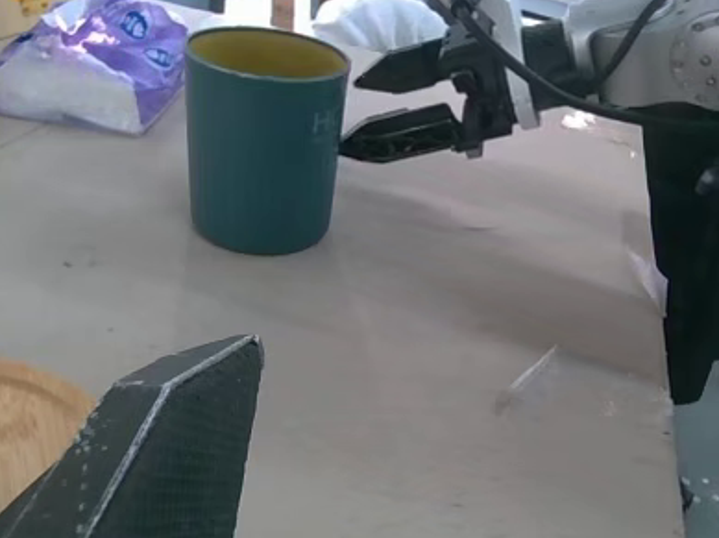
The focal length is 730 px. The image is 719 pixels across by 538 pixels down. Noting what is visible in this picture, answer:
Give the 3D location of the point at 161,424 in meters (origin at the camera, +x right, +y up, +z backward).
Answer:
(-0.019, -0.015, -0.072)

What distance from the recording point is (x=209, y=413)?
3.31 inches

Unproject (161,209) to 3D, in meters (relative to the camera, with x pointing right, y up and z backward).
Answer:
(-0.106, 0.031, -0.414)

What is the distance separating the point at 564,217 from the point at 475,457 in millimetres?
238

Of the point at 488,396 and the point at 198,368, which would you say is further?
the point at 488,396

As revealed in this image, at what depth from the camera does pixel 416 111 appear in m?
0.420

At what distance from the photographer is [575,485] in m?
0.262

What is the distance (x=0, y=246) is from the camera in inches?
14.43

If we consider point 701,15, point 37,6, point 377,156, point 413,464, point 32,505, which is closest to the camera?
point 32,505

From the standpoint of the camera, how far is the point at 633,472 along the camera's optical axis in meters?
0.270

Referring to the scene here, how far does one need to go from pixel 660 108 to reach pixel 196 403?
341 mm

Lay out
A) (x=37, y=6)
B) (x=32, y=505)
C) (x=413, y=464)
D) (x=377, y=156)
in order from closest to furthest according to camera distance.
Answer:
(x=32, y=505), (x=413, y=464), (x=377, y=156), (x=37, y=6)

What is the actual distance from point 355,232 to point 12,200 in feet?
0.591

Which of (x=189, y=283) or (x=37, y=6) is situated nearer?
(x=189, y=283)

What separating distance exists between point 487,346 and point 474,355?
0.033 feet

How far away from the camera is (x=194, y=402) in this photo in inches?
3.16

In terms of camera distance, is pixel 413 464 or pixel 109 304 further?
pixel 109 304

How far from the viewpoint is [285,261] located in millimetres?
380

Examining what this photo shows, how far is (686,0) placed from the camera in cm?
33.8

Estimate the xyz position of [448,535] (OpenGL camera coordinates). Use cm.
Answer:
(3.0, -9.0, -23.9)

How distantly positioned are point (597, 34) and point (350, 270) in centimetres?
17.2

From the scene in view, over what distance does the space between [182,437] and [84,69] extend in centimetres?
45.1

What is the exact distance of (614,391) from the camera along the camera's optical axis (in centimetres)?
31.3
